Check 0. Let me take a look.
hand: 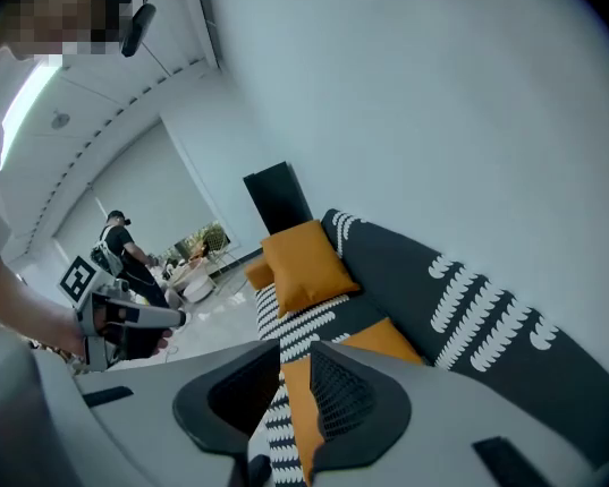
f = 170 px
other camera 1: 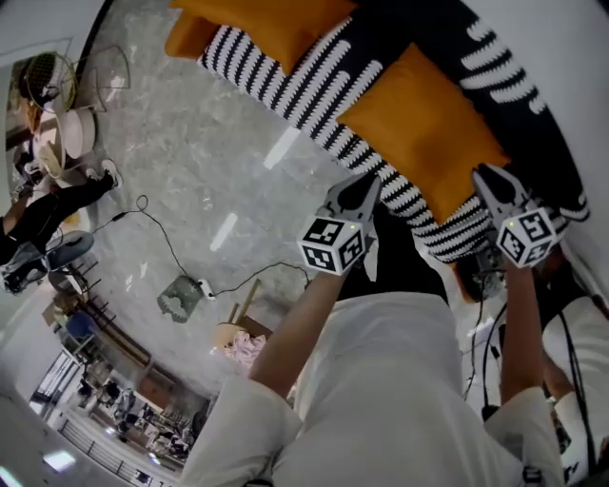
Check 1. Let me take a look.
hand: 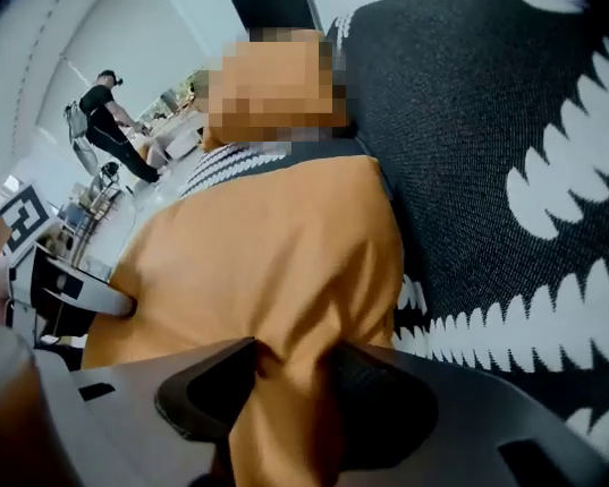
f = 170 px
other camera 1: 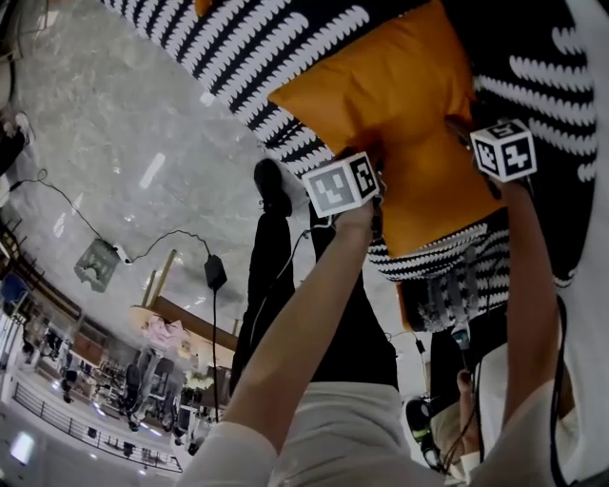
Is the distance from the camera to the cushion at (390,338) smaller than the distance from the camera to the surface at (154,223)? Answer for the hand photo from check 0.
yes

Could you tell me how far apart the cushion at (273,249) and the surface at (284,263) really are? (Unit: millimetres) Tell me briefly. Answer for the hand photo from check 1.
Best guess: 13 millimeters.

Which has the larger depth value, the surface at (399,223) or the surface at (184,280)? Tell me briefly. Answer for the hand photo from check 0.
Probably the surface at (184,280).

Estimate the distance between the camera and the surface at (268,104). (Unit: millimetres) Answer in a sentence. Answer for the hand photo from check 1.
Its depth is about 350 millimeters.

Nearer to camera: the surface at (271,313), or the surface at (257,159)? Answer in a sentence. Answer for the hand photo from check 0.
It looks like the surface at (271,313) is nearer.

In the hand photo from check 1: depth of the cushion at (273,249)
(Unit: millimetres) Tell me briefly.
Maybe 118 millimeters.

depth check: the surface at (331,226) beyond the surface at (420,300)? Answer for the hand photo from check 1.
no

